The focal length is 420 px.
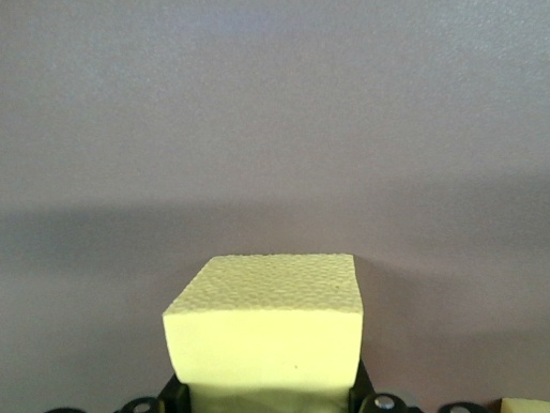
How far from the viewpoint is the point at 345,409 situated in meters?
0.120

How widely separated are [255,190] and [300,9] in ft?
0.240

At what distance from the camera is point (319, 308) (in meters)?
0.116

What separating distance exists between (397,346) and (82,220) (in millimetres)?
151

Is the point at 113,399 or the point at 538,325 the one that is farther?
the point at 113,399

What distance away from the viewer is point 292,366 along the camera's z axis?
0.119m

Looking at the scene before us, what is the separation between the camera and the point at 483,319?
0.557ft

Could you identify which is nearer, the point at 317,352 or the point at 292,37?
the point at 317,352

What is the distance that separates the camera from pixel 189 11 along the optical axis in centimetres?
16.6

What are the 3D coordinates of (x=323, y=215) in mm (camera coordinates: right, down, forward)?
(20, 4, 172)

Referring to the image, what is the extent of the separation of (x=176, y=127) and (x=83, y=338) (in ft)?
0.366

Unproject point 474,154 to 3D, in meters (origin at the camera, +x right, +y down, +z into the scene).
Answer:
(0.079, -0.020, 0.158)

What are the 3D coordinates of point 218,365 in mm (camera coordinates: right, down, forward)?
(-16, 47, 122)

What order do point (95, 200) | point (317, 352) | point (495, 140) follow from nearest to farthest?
1. point (317, 352)
2. point (495, 140)
3. point (95, 200)

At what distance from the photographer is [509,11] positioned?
0.482ft

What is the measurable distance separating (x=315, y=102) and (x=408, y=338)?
10.9cm

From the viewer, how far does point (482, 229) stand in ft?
0.535

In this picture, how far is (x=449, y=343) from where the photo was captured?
0.571ft

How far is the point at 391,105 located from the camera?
0.160 m

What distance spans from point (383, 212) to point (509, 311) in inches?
2.72

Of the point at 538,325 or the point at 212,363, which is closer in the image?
the point at 212,363

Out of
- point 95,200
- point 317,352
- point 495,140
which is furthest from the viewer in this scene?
point 95,200

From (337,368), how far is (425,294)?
0.071m
